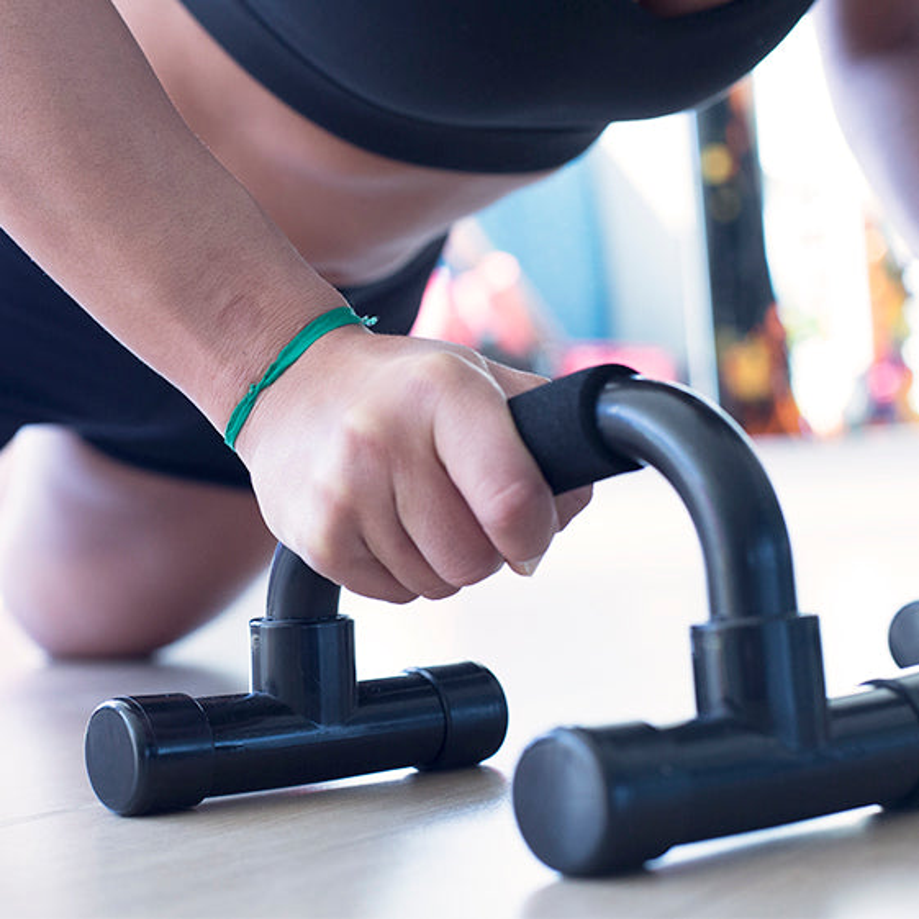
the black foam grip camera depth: 669 millimetres.
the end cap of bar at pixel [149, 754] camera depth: 745 millimetres.
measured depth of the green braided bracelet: 750 millimetres.
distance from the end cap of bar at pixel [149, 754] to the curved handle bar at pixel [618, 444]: 214 millimetres.
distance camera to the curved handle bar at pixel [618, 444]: 672 millimetres.
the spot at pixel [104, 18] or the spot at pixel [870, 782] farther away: The spot at pixel [104, 18].
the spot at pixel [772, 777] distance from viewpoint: 656 millimetres.
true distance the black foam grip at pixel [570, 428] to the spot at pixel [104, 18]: 264 millimetres.
